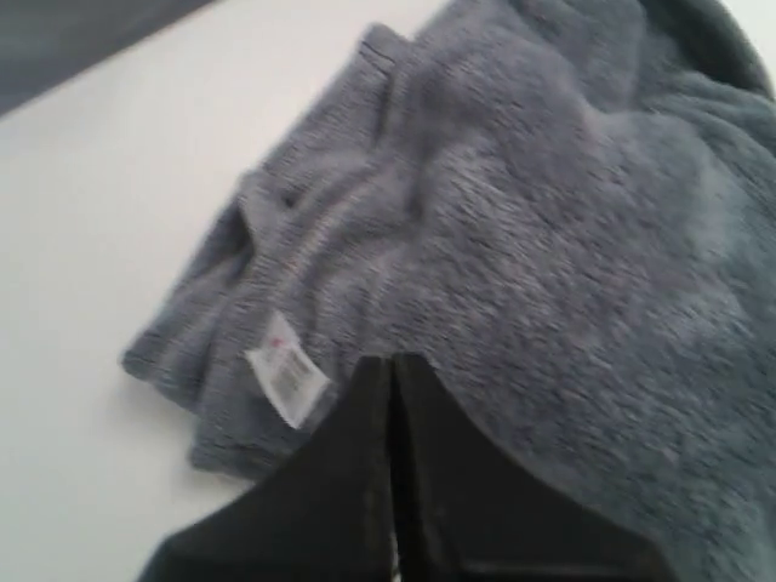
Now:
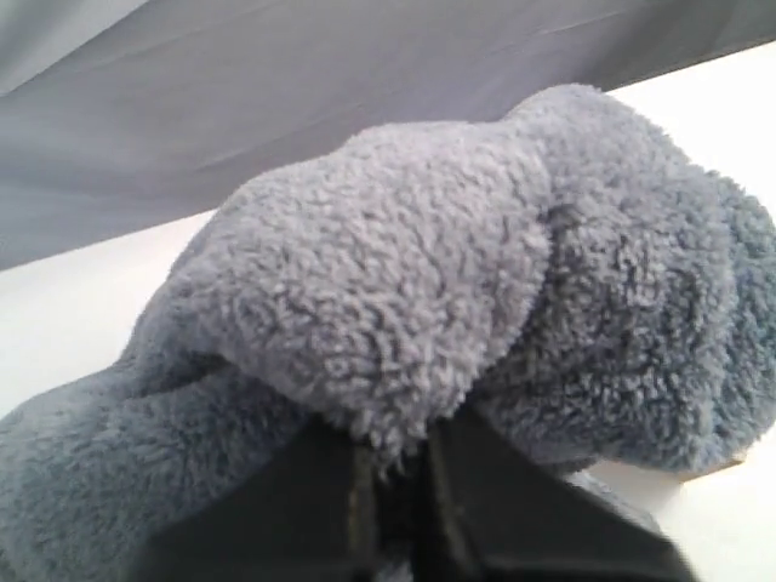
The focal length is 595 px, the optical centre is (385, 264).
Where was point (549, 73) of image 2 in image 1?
out of view
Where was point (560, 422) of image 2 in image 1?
moved
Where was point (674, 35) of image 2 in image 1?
out of view
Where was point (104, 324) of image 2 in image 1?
out of view
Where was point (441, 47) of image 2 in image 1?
out of view
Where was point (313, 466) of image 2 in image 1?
on the gripper
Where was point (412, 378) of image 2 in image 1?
moved
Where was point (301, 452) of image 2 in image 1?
on the gripper
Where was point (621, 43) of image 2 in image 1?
out of view
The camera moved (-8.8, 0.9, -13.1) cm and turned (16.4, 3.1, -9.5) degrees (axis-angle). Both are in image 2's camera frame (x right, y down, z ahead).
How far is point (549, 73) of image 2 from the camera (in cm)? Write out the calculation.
Match in image 1: out of view, so can't triangulate
Depth ≈ 113.0 cm
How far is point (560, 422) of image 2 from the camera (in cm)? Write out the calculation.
Match in image 1: it moved, so can't triangulate
Depth ≈ 11.2 cm
